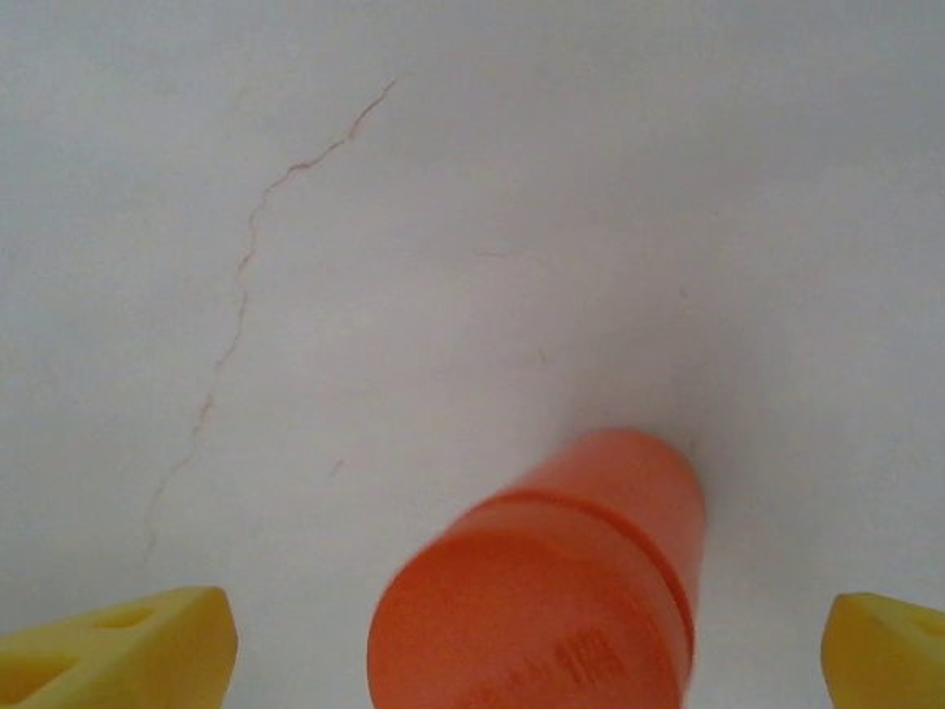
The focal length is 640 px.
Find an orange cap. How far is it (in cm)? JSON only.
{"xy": [531, 654], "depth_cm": 9.6}
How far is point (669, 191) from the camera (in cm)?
18.8
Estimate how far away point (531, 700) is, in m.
0.10
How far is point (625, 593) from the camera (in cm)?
9.3
